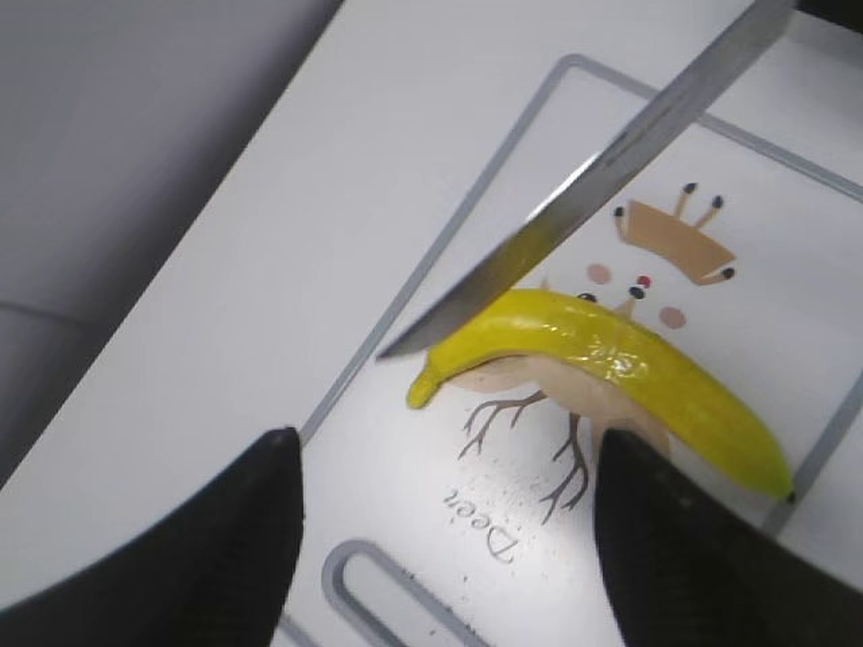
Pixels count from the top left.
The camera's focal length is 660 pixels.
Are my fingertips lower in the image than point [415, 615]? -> no
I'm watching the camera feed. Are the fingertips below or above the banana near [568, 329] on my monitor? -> below
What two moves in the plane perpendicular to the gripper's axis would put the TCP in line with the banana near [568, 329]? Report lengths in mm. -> 62 to the right, 53 down
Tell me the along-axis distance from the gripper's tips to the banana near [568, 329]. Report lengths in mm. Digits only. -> 197
